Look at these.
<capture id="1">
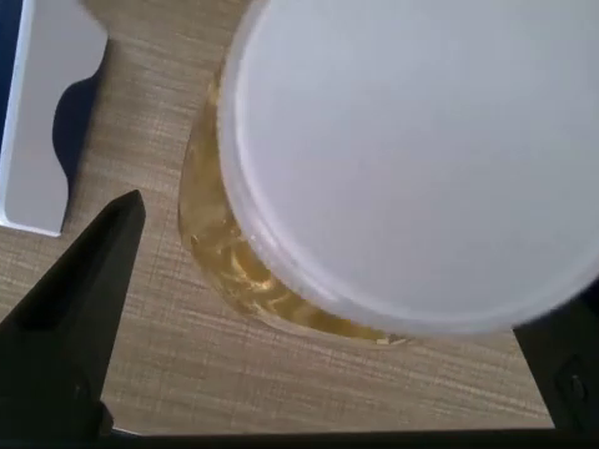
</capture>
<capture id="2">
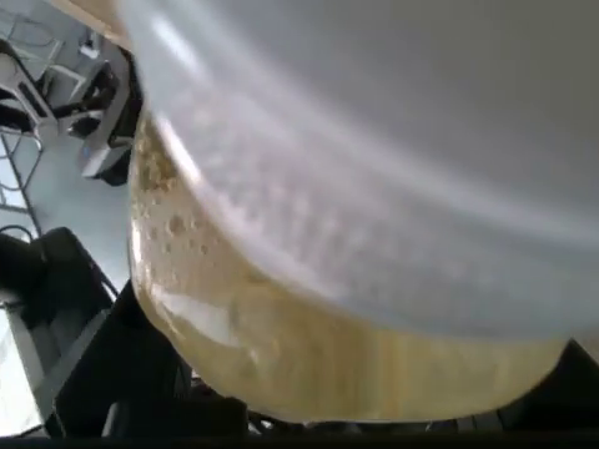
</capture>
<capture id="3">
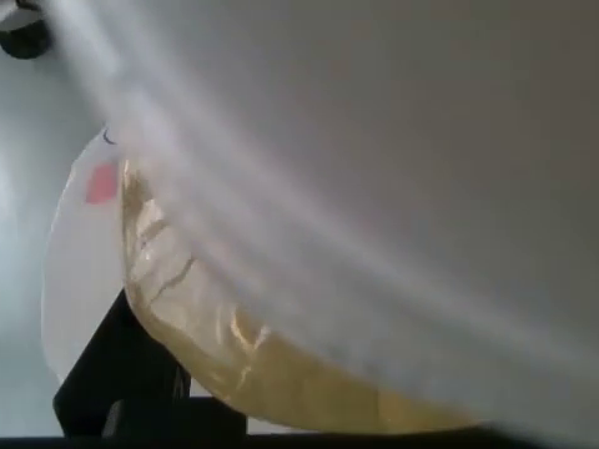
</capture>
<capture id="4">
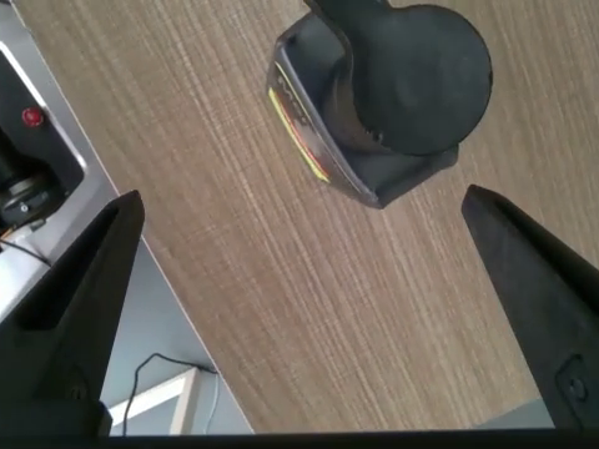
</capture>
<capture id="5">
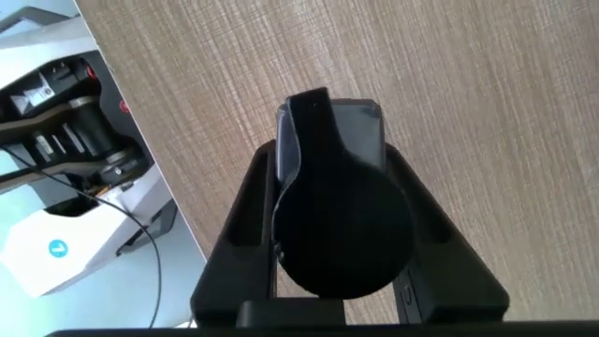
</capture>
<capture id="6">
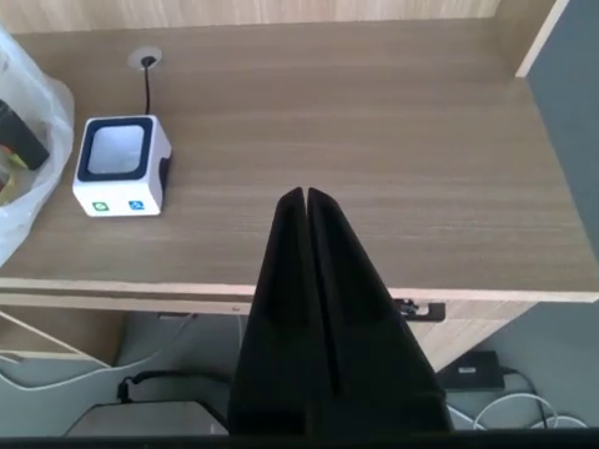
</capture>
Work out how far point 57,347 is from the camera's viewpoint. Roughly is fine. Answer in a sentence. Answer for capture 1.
It's roughly 7 cm from the lens.

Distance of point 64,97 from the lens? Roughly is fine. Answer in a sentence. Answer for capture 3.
I'd estimate 144 cm.

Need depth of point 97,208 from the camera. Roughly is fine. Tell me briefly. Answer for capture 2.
214 cm or so.

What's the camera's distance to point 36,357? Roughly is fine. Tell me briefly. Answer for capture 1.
7 cm, roughly.

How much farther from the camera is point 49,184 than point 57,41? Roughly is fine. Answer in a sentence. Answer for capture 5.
Point 49,184 sits 16 cm further back.

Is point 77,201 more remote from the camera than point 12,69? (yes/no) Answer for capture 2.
Yes.

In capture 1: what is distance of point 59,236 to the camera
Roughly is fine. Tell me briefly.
Estimated at 21 cm.

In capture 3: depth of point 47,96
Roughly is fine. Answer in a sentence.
It's roughly 147 cm from the lens.

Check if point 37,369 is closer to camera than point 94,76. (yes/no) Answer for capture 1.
Yes.

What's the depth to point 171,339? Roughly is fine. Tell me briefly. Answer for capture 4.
Close to 101 cm.

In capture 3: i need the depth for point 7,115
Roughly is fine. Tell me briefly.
Depth: 151 cm.

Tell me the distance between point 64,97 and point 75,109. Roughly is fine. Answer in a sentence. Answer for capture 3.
It comes to 8 cm.

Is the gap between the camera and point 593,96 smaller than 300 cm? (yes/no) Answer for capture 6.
Yes.

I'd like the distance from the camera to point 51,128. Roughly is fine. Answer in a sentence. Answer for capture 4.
I'd say 69 cm.

